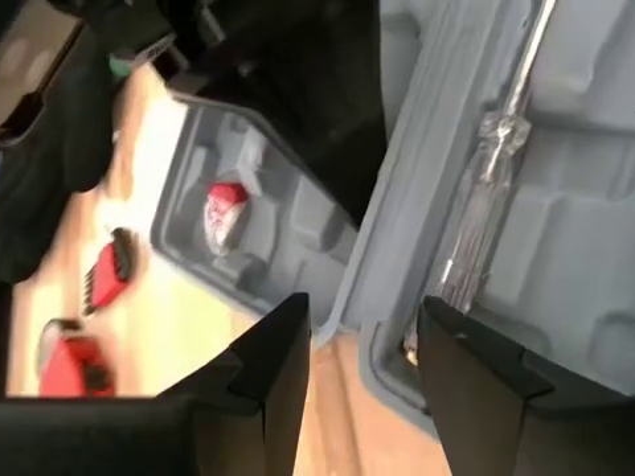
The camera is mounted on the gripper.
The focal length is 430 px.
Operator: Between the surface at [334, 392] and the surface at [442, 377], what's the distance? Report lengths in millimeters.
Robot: 90 millimeters
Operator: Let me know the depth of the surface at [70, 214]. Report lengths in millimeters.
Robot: 395 millimeters
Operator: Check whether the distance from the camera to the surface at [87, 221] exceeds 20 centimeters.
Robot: yes
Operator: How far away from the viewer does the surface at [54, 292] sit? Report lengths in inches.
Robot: 15.1 inches
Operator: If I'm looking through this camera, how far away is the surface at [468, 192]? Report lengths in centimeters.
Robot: 12.9 centimeters
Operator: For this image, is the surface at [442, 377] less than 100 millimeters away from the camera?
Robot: yes
